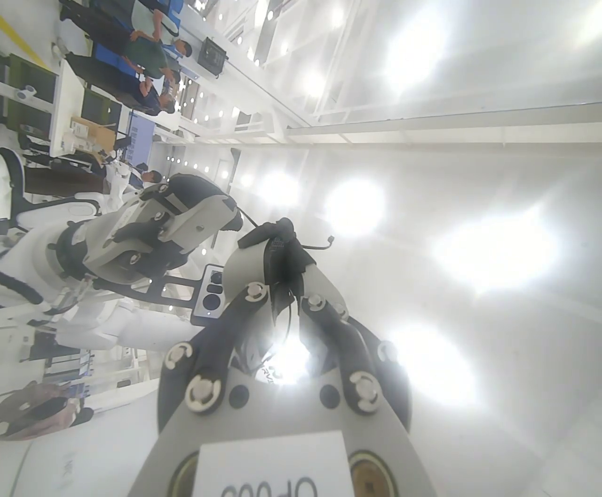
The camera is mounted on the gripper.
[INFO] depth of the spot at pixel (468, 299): 191cm
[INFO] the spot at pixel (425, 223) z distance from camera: 226cm
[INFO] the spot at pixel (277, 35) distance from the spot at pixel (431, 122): 488cm
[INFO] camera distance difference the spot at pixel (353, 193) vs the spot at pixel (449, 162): 67cm
